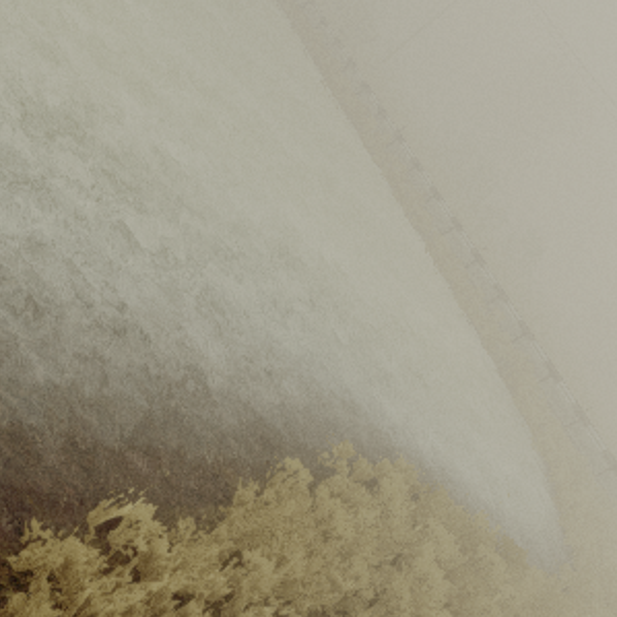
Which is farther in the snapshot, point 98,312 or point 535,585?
point 535,585

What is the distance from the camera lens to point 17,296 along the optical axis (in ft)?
20.2

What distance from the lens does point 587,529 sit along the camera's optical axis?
59.1 feet

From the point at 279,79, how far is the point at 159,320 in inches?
751

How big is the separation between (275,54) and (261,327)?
2022 cm

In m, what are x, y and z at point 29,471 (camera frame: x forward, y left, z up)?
(5.01, 2.16, -1.27)

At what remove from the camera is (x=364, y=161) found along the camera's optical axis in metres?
28.6

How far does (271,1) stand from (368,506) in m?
32.2

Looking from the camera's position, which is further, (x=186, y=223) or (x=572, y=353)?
(x=572, y=353)

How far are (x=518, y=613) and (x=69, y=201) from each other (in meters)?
9.01

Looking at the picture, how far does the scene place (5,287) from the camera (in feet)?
20.0

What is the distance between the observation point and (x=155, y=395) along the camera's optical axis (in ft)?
22.7

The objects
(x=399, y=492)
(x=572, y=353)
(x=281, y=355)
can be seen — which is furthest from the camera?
(x=572, y=353)

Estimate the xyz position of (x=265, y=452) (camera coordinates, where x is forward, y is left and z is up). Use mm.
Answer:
(7911, 532, -1747)

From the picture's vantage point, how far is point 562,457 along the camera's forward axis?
21.5 metres

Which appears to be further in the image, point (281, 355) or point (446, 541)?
point (281, 355)

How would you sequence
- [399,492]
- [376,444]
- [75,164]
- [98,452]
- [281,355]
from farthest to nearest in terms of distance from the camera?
[376,444] → [281,355] → [399,492] → [75,164] → [98,452]

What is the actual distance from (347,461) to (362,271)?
856 centimetres

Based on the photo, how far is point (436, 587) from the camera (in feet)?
27.2

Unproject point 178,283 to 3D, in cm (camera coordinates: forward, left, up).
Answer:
(884, 176, 33)

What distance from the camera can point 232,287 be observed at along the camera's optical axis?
1013cm
